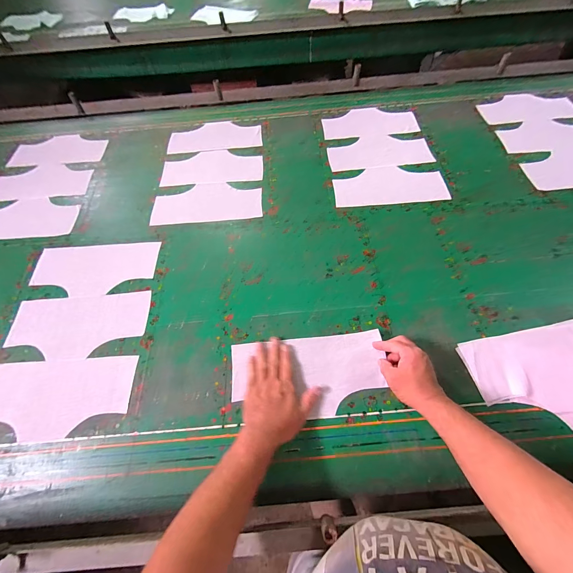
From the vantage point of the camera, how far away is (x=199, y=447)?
534 millimetres

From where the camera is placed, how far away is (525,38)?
1566 millimetres

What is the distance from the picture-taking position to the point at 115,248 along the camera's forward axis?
774 millimetres

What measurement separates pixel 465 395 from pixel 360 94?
113.1 centimetres

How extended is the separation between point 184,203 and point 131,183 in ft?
0.674

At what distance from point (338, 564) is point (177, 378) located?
0.398 metres

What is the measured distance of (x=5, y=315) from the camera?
677mm

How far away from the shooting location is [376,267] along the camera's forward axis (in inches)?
27.31

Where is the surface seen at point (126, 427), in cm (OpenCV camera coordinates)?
(-30.4, 26.7, 54.6)

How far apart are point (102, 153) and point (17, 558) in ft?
3.455

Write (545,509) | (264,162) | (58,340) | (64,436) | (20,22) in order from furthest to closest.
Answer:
(20,22)
(264,162)
(58,340)
(64,436)
(545,509)

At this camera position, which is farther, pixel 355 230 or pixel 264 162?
pixel 264 162

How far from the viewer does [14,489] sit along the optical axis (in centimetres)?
51.2

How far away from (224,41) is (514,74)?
1.355 m

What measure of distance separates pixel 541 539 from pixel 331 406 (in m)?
0.306

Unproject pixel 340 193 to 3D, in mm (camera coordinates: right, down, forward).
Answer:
(154, -264, 821)

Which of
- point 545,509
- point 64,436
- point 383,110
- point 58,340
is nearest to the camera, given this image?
point 545,509

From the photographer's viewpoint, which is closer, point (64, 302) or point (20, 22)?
point (64, 302)

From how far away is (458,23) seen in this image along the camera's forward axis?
1525mm

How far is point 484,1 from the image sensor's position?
4.771 ft

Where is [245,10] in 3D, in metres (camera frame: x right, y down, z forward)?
(-0.207, -1.393, 1.454)

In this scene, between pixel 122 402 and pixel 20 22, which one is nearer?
pixel 122 402

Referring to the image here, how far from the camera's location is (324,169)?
87.8cm
